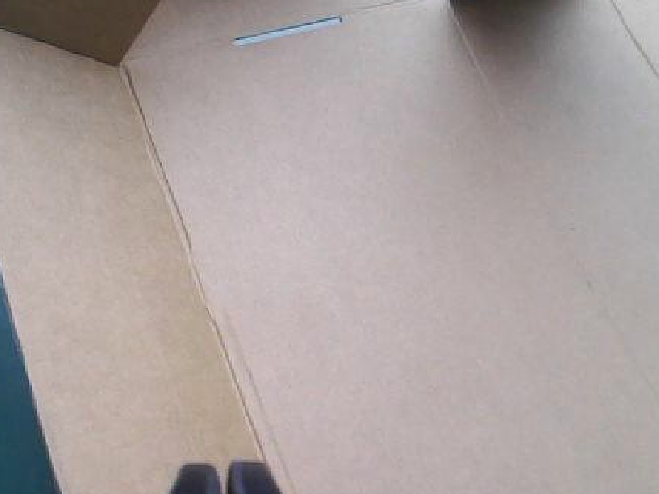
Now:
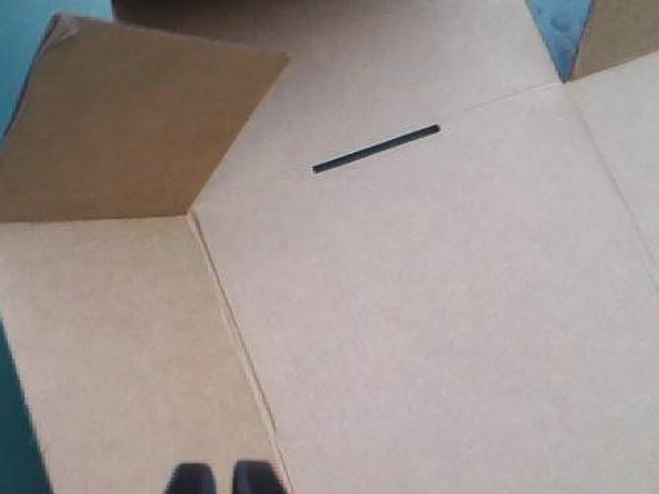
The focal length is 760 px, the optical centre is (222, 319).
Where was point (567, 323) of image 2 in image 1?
[431, 253]
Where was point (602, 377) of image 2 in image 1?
[462, 286]
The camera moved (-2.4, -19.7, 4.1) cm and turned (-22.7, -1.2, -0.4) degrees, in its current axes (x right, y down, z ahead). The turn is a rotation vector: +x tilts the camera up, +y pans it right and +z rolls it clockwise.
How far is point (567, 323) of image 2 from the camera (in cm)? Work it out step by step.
Same point in image 1: (431, 253)
Lens distortion: small
With the camera's turn undone = (431, 253) rotated by (22.7, 1.2, 0.4) degrees = (477, -79)
Disparity in y = -79 − 323 = -402 px
Pixels from centre = -79 − 319 = -398 px
Depth = (focal length × move down − pixels from centre × move ahead) ÷ disparity = (760 × (-19.7) − (-398) × 4.1) ÷ (-402) = (-14972 − (-1631.8)) ÷ (-402) = -13340.2 ÷ (-402) = 33.2 cm
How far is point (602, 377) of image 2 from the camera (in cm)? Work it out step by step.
Same point in image 1: (462, 286)
Lens distortion: small
With the camera's turn undone = (462, 286) rotated by (22.7, 1.2, 0.4) degrees = (507, -38)
Disparity in y = -38 − 377 = -415 px
Pixels from centre = -38 − 319 = -357 px
Depth = (focal length × move down − pixels from centre × move ahead) ÷ disparity = (760 × (-19.7) − (-357) × 4.1) ÷ (-415) = (-14972 − (-1463.7)) ÷ (-415) = -13508.3 ÷ (-415) = 32.6 cm
